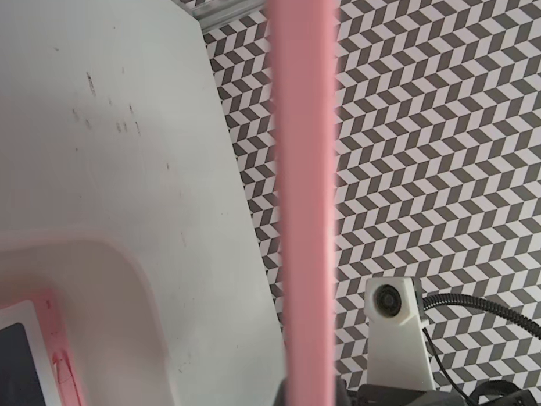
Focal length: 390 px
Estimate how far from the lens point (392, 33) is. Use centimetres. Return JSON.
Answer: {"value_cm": 63.2}
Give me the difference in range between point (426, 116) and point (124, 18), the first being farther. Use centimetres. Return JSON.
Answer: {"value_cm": 20.2}
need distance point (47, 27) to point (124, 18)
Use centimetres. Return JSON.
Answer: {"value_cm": 14.2}
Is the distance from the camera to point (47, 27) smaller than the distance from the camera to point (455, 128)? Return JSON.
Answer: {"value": true}
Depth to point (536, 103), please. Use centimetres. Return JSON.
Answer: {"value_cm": 59.9}
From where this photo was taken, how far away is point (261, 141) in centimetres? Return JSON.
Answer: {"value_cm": 72.1}
